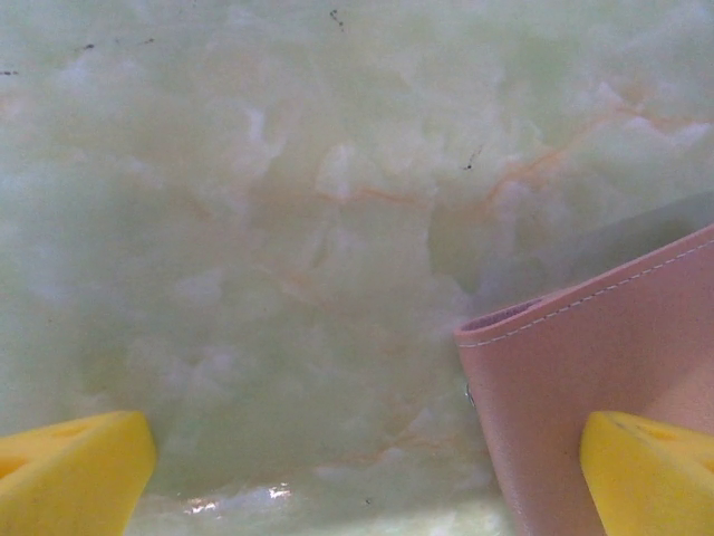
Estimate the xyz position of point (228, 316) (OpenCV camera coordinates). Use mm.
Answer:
(-28, 10, 94)

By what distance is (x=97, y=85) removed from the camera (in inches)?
3.46

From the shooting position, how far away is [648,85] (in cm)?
10.3

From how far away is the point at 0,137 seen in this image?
0.283 ft

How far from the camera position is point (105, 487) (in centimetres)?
7.9

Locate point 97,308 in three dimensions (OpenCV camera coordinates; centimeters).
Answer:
(-5.4, 0.9, 9.1)

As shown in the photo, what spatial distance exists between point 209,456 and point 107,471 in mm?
21

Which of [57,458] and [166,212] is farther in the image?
[166,212]

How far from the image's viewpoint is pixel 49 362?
0.090m

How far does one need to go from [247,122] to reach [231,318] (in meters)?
0.042

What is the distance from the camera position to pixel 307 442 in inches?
3.86

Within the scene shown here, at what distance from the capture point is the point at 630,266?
94 mm

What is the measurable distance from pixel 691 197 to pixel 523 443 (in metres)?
0.073

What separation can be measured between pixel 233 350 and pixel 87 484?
0.112 ft

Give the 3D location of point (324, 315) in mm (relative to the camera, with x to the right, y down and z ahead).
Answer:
(-7, 10, 97)

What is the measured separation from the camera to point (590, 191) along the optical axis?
10.3 cm

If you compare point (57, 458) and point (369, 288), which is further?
point (369, 288)

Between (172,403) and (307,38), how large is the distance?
0.083 meters

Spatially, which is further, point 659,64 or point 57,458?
point 659,64

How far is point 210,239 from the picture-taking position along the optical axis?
93mm

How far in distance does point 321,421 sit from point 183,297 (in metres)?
0.041
